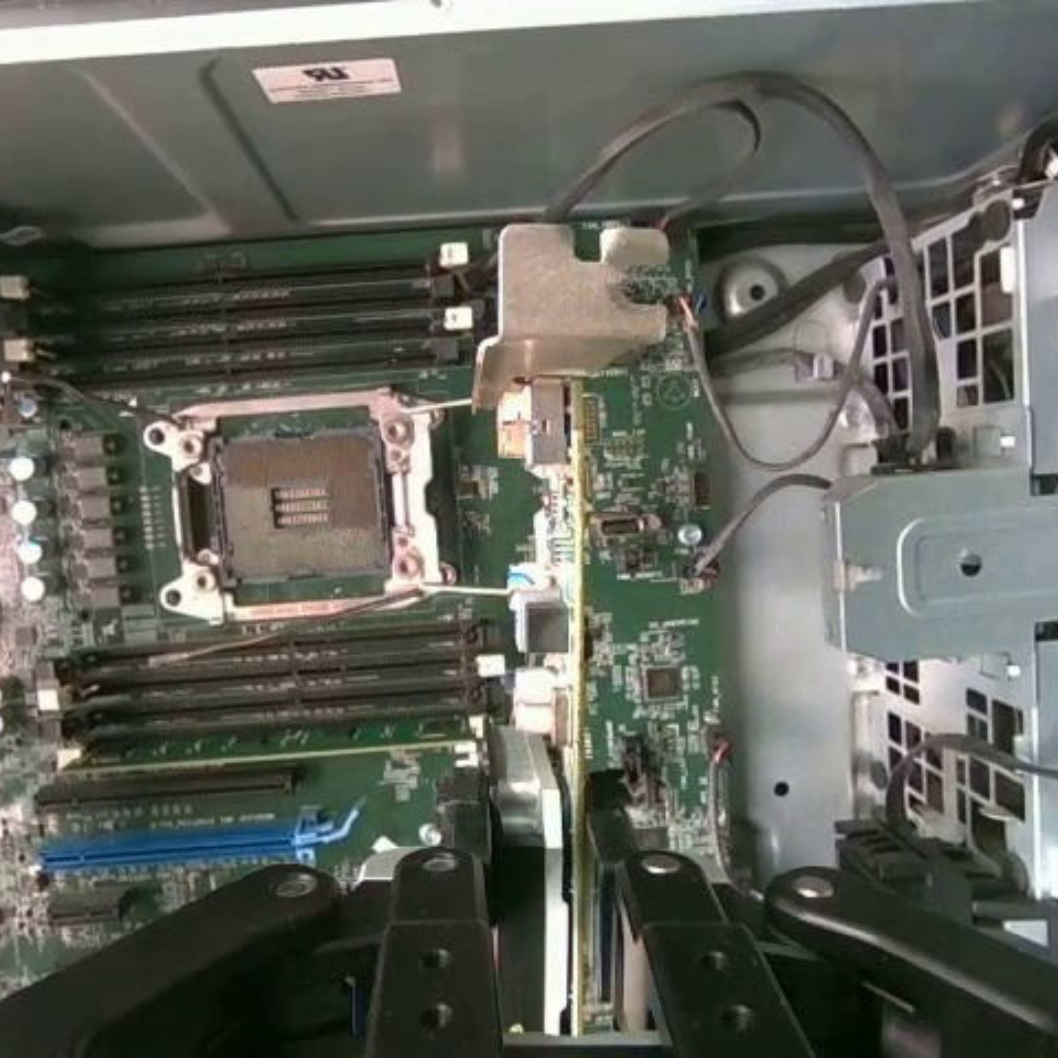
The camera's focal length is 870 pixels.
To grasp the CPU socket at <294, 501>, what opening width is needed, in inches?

3.4 in.

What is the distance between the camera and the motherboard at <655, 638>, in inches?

12.1 in.

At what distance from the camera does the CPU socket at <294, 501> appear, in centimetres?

29.9 cm.

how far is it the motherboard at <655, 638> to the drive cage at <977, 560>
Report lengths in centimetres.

11.0 cm.

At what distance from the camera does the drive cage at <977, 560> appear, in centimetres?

22.9 cm.

